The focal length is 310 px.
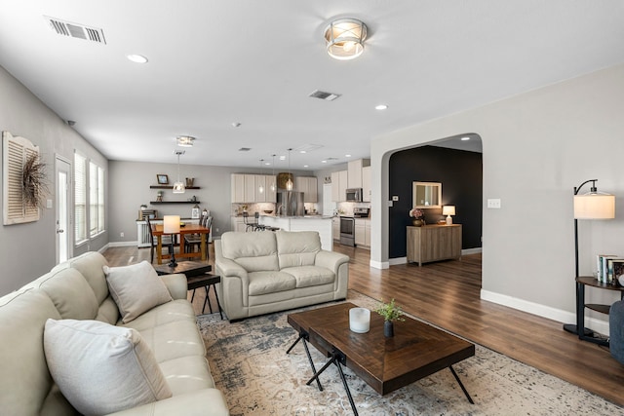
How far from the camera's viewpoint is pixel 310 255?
4.26 meters

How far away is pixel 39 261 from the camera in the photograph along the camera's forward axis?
386 centimetres

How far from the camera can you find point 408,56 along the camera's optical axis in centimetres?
278

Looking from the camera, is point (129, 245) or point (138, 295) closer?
point (138, 295)

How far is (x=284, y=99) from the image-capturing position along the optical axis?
12.9 feet

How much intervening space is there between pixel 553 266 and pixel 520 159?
4.22ft

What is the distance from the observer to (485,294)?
4.14 m

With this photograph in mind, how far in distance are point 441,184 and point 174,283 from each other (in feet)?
20.7

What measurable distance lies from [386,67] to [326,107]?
1360 millimetres

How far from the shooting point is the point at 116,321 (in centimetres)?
218

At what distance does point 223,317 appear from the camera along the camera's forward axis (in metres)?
3.44

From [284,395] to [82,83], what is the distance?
12.2 feet

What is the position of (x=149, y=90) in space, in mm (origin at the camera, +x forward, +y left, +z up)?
(3557, 1863, 1354)

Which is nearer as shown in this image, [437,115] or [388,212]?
[437,115]

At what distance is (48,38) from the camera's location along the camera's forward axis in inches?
96.7

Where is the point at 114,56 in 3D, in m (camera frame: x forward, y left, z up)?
(2.76, 1.76, 1.35)

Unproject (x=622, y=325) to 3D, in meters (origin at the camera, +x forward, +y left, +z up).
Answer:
(2.26, -2.26, -0.86)

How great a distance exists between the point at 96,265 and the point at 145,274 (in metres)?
0.35

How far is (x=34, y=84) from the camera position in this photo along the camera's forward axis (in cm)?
340

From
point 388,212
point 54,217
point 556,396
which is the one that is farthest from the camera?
point 388,212

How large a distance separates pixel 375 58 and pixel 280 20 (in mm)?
1000

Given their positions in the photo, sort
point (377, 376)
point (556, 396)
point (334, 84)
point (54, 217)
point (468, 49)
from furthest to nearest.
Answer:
point (54, 217) > point (334, 84) > point (468, 49) > point (556, 396) > point (377, 376)
